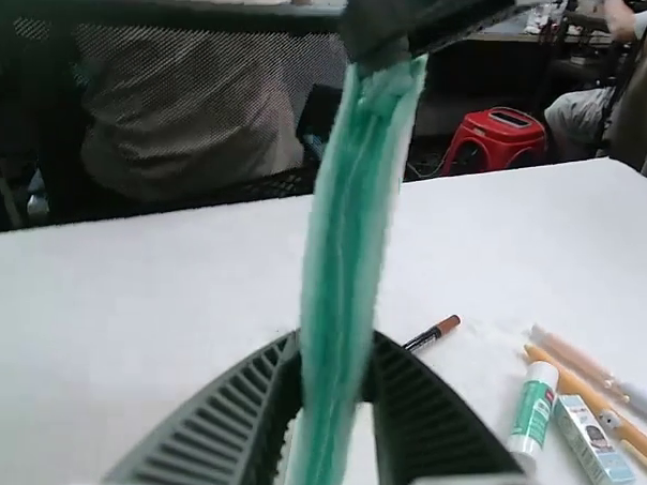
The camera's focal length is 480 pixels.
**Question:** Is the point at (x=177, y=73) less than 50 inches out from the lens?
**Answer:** Yep.

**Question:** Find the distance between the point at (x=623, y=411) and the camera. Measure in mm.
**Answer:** 317 millimetres.

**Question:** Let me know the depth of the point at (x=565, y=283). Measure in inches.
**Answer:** 17.2 inches.

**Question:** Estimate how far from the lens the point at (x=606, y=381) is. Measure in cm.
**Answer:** 33.2 centimetres.

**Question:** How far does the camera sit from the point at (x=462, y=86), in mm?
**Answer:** 1972 millimetres.

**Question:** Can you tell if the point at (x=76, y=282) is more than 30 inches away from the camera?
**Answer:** Nope.

